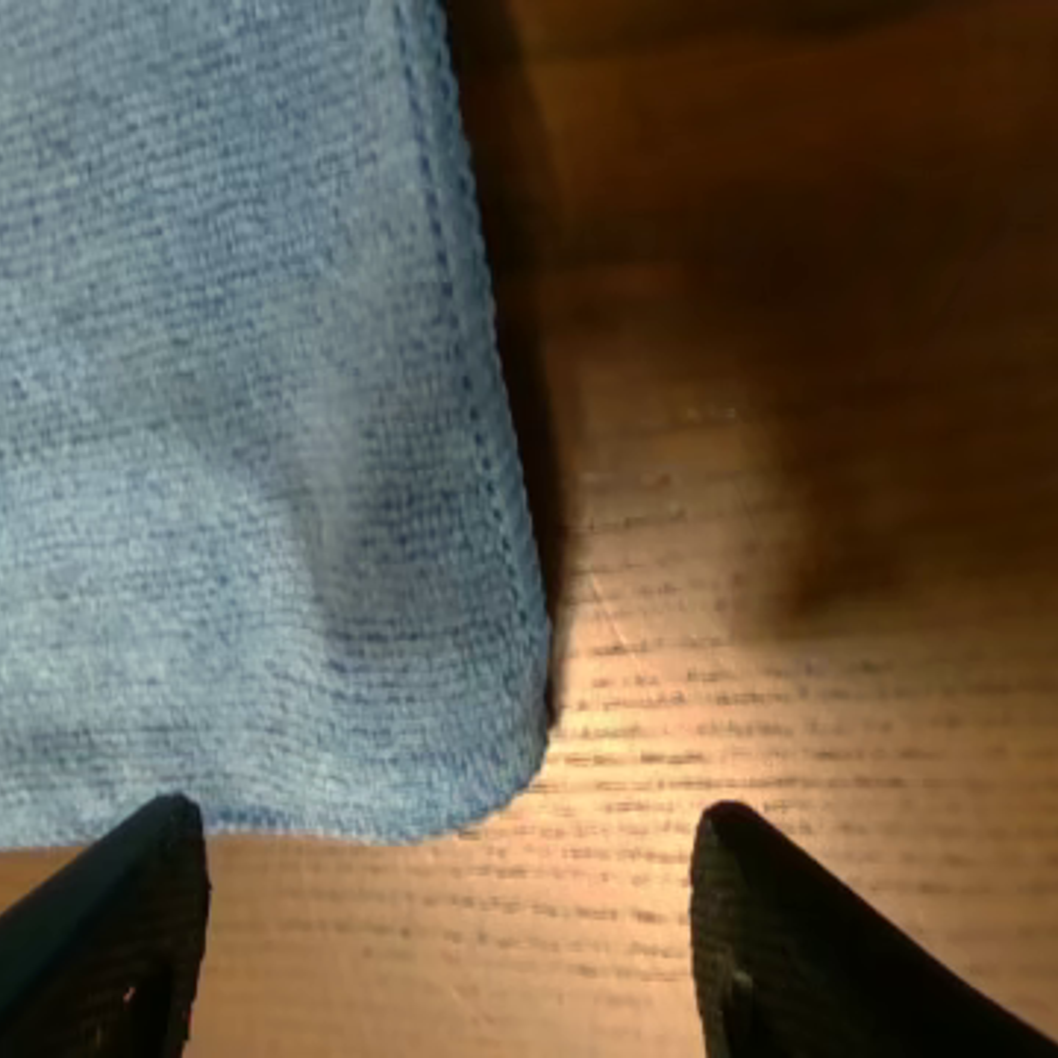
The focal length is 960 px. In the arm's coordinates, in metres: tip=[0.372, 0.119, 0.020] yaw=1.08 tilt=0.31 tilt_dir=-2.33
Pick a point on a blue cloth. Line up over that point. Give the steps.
Blue cloth: pixel (24, 530)
Spot straight below the gripper: (500, 751)
Gap right in the image ≈ -0.072 m
Gap up in the image ≈ 0.017 m
Image right, in the arm's axes = (cos(yaw), sin(yaw)) = (cos(1.08), sin(1.08)) = (0.471, 0.882)
Image up, in the arm's axes = (-sin(yaw), cos(yaw)) = (-0.882, 0.471)
Move = gap right · image right + gap up · image up = -0.072 · (0.471, 0.882) + 0.017 · (-0.882, 0.471) = (-0.049, -0.055) m
Target = tip + move = (0.372, 0.119) + (-0.049, -0.055) = (0.323, 0.064) m
Length of the move = √((-0.049)² + (-0.055)²) = 0.074 m
Lined up before moving (within 0.02 m)? 0.074 ≥ 0.02, so no
